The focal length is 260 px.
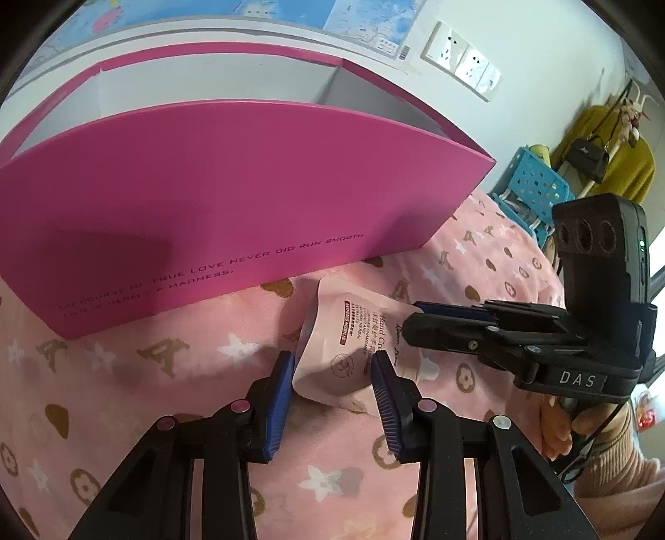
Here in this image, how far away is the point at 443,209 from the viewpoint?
6.84 inches

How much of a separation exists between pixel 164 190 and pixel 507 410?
0.786 feet

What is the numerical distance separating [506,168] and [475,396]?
85.5 cm

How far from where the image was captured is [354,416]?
12.0 cm

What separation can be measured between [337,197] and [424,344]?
8.7 centimetres

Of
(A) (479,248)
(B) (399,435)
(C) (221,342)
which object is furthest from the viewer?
(A) (479,248)

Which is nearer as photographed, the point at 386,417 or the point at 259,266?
the point at 386,417

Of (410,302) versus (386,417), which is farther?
(410,302)

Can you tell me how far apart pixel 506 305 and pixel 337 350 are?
0.427 feet

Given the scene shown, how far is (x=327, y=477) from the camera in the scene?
9.8cm

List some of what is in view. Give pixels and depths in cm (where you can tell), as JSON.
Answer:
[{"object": "pale pink hand cream tube", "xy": [349, 332], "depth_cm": 12.2}, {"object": "open magenta box", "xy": [249, 187], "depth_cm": 8.2}, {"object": "yellow garment", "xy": [624, 166]}, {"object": "pink blanket", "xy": [166, 374], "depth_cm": 9.9}, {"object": "blue stool", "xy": [536, 183], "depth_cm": 58.2}]

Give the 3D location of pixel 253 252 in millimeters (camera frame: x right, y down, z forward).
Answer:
(-38, -18, 116)

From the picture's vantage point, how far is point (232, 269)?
11.9cm

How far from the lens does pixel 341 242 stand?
0.485ft

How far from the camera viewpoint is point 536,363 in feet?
0.270

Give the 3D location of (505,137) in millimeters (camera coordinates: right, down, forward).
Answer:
(489, -442, 509)

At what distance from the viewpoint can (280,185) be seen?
88mm

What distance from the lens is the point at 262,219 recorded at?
0.099 metres
